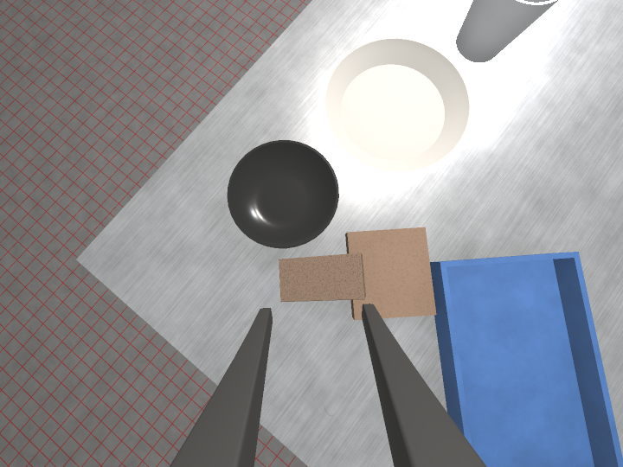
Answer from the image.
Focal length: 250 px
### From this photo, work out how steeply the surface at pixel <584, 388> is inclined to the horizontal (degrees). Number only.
90

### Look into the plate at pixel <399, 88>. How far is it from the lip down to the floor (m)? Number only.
0.020

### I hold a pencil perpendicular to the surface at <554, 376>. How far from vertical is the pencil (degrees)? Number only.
0

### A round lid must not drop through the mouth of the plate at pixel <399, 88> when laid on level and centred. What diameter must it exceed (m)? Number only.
0.191

